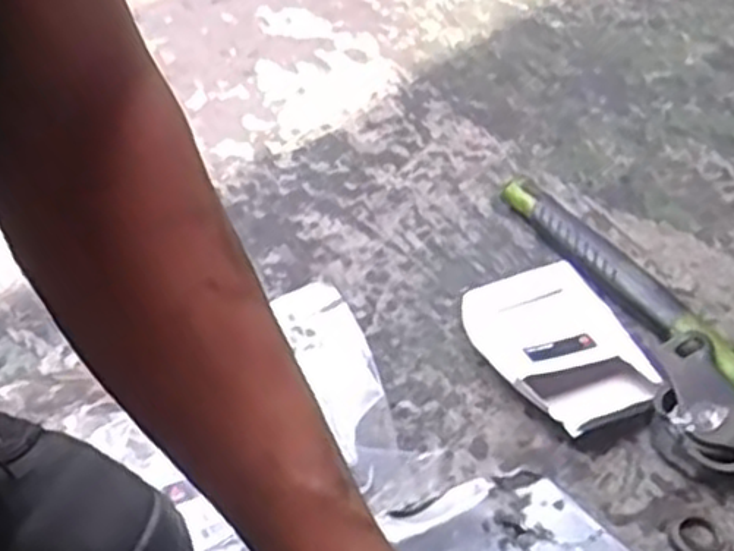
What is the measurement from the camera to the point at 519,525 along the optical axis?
0.509m

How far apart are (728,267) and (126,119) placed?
1.771 feet

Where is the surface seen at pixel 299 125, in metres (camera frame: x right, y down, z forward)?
(-0.059, -0.132, 0.846)

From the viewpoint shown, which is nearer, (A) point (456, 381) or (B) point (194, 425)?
(B) point (194, 425)

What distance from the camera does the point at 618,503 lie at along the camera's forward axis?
0.587 m

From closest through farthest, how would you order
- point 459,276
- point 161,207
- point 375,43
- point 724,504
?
point 161,207, point 724,504, point 459,276, point 375,43

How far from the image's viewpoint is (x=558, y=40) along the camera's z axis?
98.2cm

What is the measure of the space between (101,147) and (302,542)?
0.170m

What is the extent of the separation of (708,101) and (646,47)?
0.105 meters

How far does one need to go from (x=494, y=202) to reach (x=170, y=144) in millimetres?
447

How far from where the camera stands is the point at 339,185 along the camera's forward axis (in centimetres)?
79.0

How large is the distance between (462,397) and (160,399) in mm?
294

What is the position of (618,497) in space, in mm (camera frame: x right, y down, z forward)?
(154, 136, 591)

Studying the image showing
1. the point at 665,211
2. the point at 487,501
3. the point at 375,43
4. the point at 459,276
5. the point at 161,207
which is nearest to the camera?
the point at 161,207

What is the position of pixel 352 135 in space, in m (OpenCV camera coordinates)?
(-0.013, -0.121, 0.833)

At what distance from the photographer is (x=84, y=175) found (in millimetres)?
376

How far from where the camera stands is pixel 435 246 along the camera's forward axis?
0.744m

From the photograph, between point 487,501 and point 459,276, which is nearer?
point 487,501

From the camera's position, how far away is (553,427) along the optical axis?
2.028 feet

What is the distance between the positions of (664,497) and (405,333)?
0.201 m

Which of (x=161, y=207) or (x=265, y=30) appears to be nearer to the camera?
(x=161, y=207)

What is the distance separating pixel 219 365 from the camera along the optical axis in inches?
14.66

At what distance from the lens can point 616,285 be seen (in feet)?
2.263
